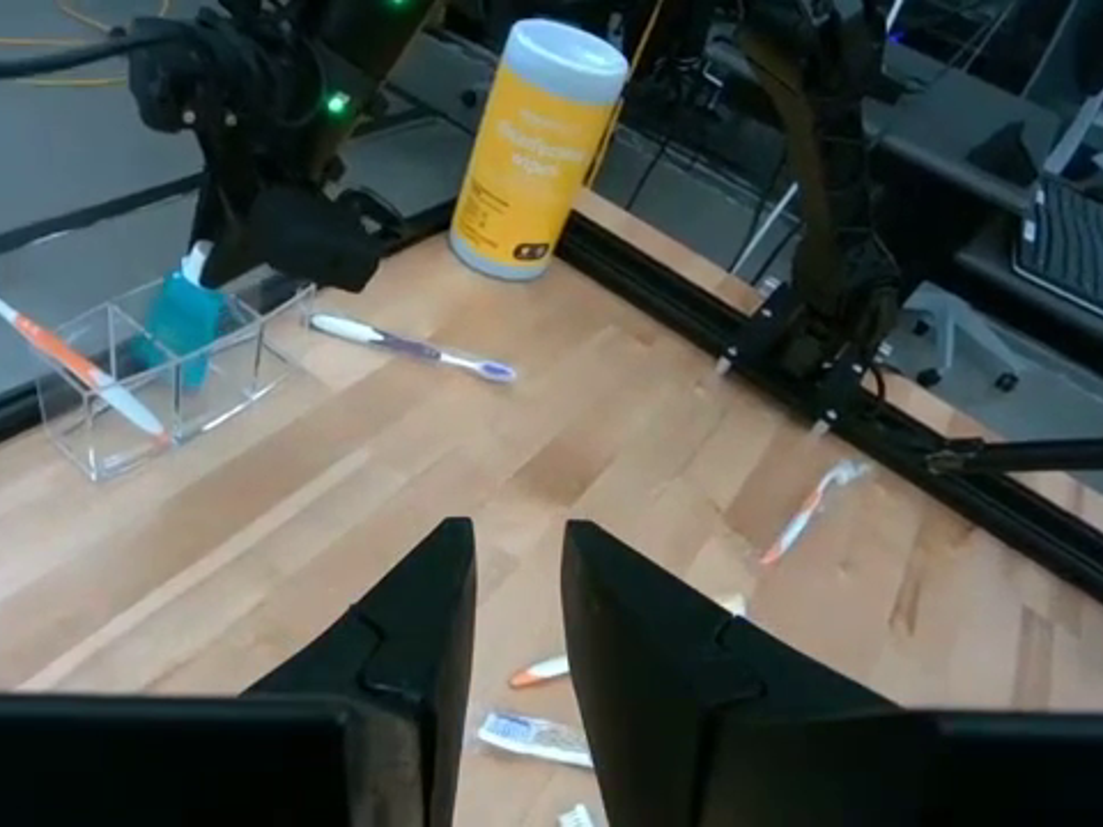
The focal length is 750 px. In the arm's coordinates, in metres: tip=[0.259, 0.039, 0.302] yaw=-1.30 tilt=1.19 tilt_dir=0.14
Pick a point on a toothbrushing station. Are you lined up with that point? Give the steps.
Toothbrushing station: pixel (175, 373)
Spot straight below the gripper: below the image
Error right in the image ≈ -0.110 m
Error up in the image ≈ 0.298 m
Image right, in the arm's axes = (cos(yaw), sin(yaw)) = (cos(-1.30), sin(-1.30)) = (0.267, -0.964)
Image up, in the arm's axes = (-sin(yaw), cos(yaw)) = (0.964, 0.267)
Move = error right · image right + error up · image up = -0.110 · (0.267, -0.964) + 0.298 · (0.964, 0.267) = (0.258, 0.186) m
Target = tip + move = (0.259, 0.039) + (0.258, 0.186) = (0.517, 0.225) m
Distance to move = √(0.258² + 0.186²) = 0.318 m
Lined up (within 0.02 m)? 0.318 ≥ 0.02, so no
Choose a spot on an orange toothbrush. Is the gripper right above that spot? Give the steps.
Orange toothbrush: pixel (17, 325)
Spot straight below the gripper: below the image
Error right in the image ≈ -0.191 m
Error up in the image ≈ 0.269 m
Image right, in the arm's axes = (cos(yaw), sin(yaw)) = (cos(-1.30), sin(-1.30)) = (0.267, -0.964)
Image up, in the arm's axes = (-sin(yaw), cos(yaw)) = (0.964, 0.267)
Move = error right · image right + error up · image up = -0.191 · (0.267, -0.964) + 0.269 · (0.964, 0.267) = (0.208, 0.256) m
Target = tip + move = (0.259, 0.039) + (0.208, 0.256) = (0.467, 0.295) m
Distance to move = √(0.208² + 0.256²) = 0.330 m
Lined up (within 0.02 m)? 0.330 ≥ 0.02, so no
